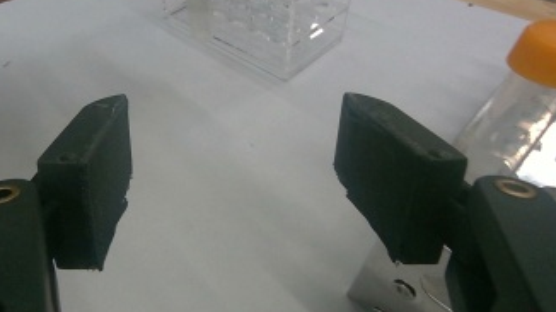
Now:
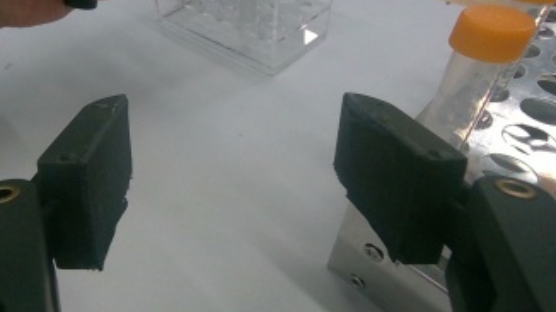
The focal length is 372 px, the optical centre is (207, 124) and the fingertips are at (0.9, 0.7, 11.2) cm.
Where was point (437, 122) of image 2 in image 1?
[479, 145]
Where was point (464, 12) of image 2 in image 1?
[529, 29]
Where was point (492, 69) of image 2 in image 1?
[554, 93]
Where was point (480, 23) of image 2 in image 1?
[550, 42]
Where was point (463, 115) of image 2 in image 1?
[512, 140]
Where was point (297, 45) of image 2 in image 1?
[312, 48]
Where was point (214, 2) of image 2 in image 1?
[224, 0]
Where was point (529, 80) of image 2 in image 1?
out of view
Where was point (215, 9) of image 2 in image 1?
[226, 8]
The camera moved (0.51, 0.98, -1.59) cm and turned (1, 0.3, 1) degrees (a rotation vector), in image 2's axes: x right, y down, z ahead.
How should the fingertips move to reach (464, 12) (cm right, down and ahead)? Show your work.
Same point in image 1: (529, 29)
Lens distortion: small
With the camera's turn undone = (529, 29) rotated by (-1, -0.3, -1) degrees = (523, 31)
Disparity in x = 523 − 464 = 59 px
Pixels from centre = 523 − 207 = 316 px
Depth = (focal length × move right − pixels from centre × move ahead) ÷ disparity = (372 × 0.51 − 316 × (-1.59)) ÷ 59 = (189.72 − (-502.44)) ÷ 59 = 692.16 ÷ 59 = 11.7 cm
Right of the camera = (x − centre x) × depth ÷ focal length = (464 − 207) × 11.7 ÷ 372 = 8.1 cm
Down from the camera = (y − centre y) × depth ÷ focal length = (12 − 124) × 11.7 ÷ 372 = -3.5 cm
Offset = (right, down, depth) − fingertips = (8.1, -3.5, 11.7) − (0.9, 0.7, 11.2) = (7.2, -4.2, 0.5) cm
Between the fingers? no
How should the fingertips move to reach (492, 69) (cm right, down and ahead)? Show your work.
Same point in image 1: (554, 93)
Lens distortion: small
With the camera's turn undone = (554, 93) rotated by (-1, -0.3, -1) degrees = (549, 94)
Disparity in x = 549 − 492 = 57 px
Pixels from centre = 549 − 207 = 342 px
Depth = (focal length × move right − pixels from centre × move ahead) ÷ disparity = (372 × 0.51 − 342 × (-1.59)) ÷ 57 = (189.72 − (-543.78)) ÷ 57 = 733.5 ÷ 57 = 12.9 cm
Right of the camera = (x − centre x) × depth ÷ focal length = (492 − 207) × 12.9 ÷ 372 = 9.9 cm
Down from the camera = (y − centre y) × depth ÷ focal length = (69 − 124) × 12.9 ÷ 372 = -1.9 cm
Offset = (right, down, depth) − fingertips = (9.9, -1.9, 12.9) − (0.9, 0.7, 11.2) = (9.0, -2.6, 1.7) cm
Between the fingers? no
